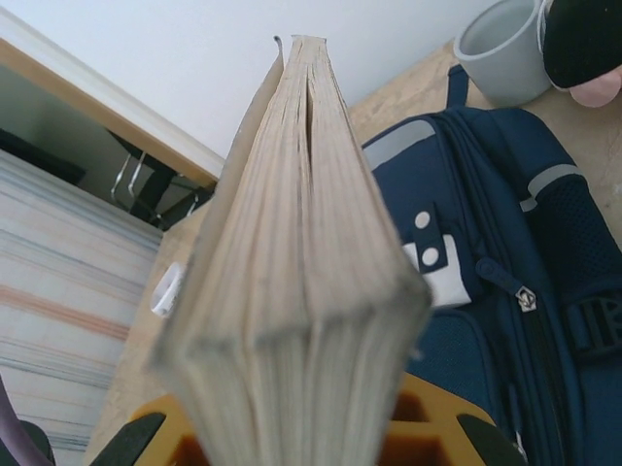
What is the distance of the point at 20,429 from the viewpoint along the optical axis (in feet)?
0.61

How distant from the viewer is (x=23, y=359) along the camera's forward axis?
0.73m

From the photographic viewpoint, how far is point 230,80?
0.65m

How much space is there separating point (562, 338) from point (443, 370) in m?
0.07

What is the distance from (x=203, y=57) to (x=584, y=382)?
0.64 metres

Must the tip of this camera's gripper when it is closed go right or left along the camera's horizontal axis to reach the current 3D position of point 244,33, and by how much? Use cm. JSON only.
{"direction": "left", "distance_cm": 9.9}

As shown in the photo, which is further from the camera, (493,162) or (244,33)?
(244,33)

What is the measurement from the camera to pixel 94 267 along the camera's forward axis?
86.6cm

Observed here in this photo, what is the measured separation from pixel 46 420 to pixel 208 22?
0.78 meters

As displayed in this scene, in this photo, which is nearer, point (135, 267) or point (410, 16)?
point (410, 16)

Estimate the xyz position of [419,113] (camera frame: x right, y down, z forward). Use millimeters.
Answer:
(136, -145, 469)

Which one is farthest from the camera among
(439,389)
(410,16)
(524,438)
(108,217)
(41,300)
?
(108,217)

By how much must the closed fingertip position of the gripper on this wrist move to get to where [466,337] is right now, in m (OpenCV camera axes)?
(0.099, 0.034, 0.149)

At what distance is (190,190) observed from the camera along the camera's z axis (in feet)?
11.46

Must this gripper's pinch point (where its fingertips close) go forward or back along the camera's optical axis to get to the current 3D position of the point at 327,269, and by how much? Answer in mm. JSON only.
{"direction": "back", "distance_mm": 35}

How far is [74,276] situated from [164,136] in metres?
0.37

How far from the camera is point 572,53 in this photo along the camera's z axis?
0.28 meters

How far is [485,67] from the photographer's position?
0.34 meters

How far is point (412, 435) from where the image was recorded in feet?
0.19

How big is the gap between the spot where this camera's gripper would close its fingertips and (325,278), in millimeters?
44

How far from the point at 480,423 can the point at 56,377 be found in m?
0.91

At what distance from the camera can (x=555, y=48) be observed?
293 mm

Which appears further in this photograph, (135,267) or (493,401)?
(135,267)

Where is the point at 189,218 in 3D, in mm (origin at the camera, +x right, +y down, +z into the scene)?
(-279, -27, 891)

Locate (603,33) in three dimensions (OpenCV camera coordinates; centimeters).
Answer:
(20.2, -13.5, 26.1)

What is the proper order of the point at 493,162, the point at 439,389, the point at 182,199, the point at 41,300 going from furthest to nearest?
the point at 182,199 > the point at 41,300 > the point at 493,162 > the point at 439,389

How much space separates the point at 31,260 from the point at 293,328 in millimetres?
928
